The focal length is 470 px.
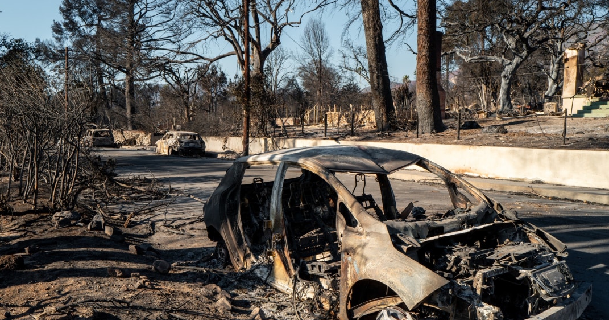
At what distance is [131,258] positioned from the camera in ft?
19.3

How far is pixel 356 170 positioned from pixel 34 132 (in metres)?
6.59

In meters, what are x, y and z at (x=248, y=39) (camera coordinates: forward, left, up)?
(20.15, 2.41, 5.13)

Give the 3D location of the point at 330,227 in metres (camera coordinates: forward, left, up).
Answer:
(5.79, -0.32, -0.83)

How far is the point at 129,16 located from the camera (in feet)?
138

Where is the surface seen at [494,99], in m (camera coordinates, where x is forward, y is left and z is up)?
(46.80, -18.57, 5.92)

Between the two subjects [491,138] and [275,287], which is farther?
[491,138]

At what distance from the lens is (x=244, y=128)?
2240cm

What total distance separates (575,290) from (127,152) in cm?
3021

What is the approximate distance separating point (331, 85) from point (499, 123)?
34.6m

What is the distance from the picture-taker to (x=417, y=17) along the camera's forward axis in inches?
877

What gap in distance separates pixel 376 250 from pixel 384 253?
3.0 inches

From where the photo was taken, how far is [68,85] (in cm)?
977

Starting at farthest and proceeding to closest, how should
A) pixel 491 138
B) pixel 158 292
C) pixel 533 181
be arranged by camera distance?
pixel 491 138, pixel 533 181, pixel 158 292

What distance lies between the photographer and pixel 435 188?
13.5 meters

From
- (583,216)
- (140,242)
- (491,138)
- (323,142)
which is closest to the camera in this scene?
(140,242)

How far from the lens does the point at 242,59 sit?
31949 millimetres

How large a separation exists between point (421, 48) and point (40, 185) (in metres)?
15.5

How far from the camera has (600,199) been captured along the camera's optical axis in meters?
10.7

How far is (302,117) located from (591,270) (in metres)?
24.9

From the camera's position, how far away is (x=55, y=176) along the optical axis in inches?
334

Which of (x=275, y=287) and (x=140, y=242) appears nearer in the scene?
(x=275, y=287)
